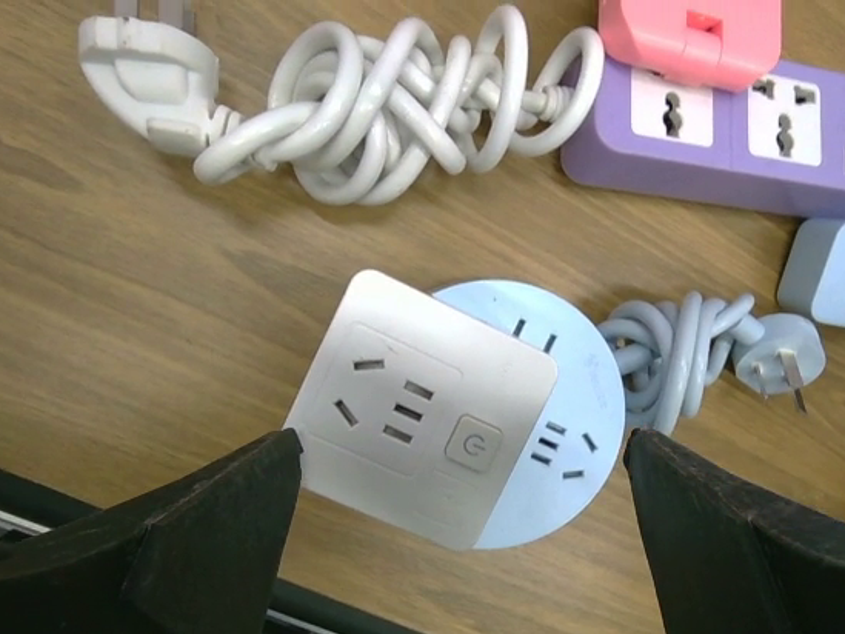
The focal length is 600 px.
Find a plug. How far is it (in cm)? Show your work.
Pixel: (153, 73)
Edges: (106, 103), (210, 51)
Size in pixels = √((210 − 106)² + (103 − 51)²) = 116 px
Actual size ≈ 3.2 cm
Distance = focal length × actual size ÷ size in pixels = 600 × 3.2 ÷ 116 = 16.6 cm
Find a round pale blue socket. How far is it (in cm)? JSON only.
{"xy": [570, 454], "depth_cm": 22.4}
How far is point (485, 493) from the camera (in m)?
0.160
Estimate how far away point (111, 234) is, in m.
0.208
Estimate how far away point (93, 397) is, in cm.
21.2
